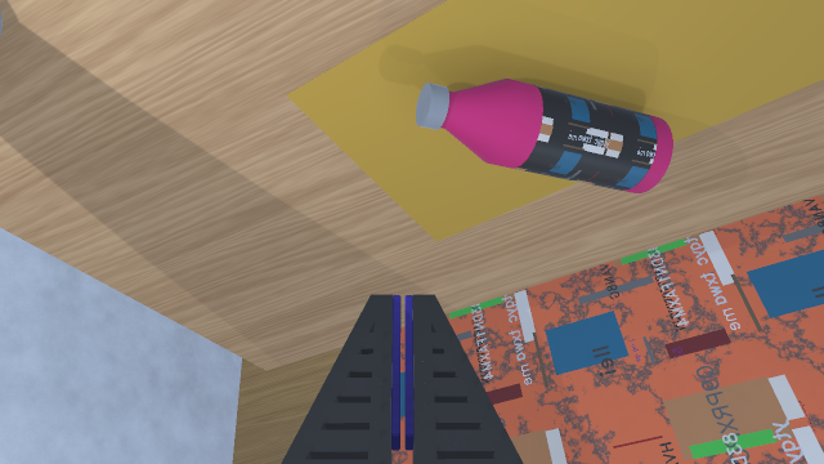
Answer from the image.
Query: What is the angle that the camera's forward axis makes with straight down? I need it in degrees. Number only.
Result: 53
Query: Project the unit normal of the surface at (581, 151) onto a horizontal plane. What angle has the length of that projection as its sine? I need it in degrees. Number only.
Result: 24
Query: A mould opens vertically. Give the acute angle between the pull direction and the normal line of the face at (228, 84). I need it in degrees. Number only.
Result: 0
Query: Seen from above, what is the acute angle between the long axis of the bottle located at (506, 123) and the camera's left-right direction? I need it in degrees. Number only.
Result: 20
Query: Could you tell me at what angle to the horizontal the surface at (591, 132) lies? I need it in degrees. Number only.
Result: 52
